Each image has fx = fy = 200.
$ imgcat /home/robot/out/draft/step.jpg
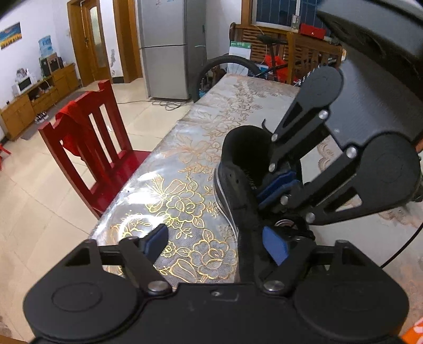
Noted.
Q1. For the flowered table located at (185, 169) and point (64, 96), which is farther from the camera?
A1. point (64, 96)

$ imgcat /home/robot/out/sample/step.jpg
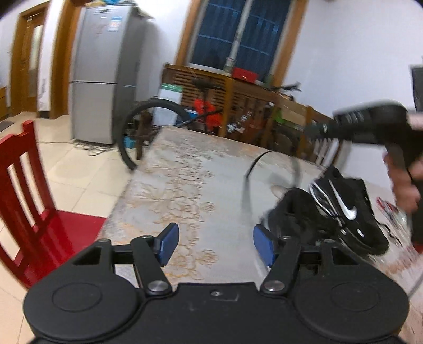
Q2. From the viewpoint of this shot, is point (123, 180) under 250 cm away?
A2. Yes

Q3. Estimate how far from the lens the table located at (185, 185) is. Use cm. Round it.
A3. 42

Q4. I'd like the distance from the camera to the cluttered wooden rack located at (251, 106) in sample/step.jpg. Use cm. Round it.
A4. 125

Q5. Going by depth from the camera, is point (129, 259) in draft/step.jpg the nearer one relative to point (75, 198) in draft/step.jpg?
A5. Yes

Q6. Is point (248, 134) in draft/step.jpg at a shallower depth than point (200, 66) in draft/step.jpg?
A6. Yes

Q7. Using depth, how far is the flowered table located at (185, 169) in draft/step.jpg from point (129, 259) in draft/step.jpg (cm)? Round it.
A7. 28

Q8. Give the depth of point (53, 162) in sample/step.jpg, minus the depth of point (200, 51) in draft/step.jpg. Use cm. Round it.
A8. -42

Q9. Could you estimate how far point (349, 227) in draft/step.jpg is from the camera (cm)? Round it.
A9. 26

